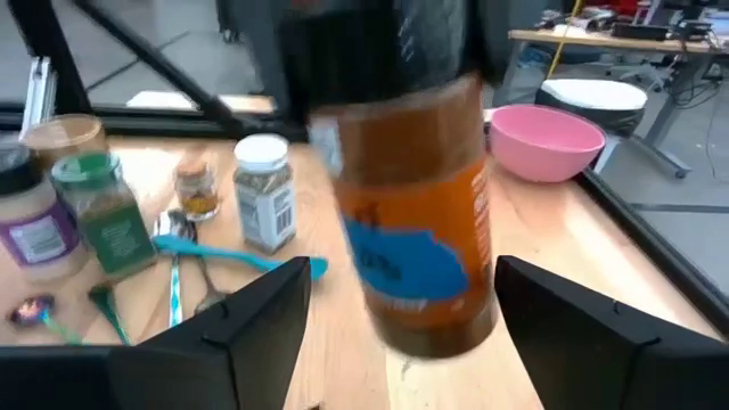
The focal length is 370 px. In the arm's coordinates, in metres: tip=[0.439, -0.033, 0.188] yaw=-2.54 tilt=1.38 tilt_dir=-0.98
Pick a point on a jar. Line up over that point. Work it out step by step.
Jar: at (416, 228)
Going straight down, the gripper lands at: (401, 269)
Error right in the image ≈ -0.001 m
Error up in the image ≈ -0.016 m (as if seen from straight overhead; perspective puts the point's pixel above the landing spot)
Image right, in the arm's axes = (cos(yaw), sin(yaw)) = (cos(-2.54), sin(-2.54)) = (-0.824, -0.566)
Image up, in the arm's axes = (-sin(yaw), cos(yaw)) = (0.566, -0.824)
Move = error right × image right + error up × image up = -0.001 × (-0.824, -0.566) + (-0.016) × (0.566, -0.824) = (-0.008, 0.014) m
Target = tip + move = (0.439, -0.033) + (-0.008, 0.014) = (0.431, -0.019) m
Distance to move = √((-0.008)² + 0.014²) = 0.016 m
Lined up already (within 0.02 m)? 0.016 < 0.02, so yes
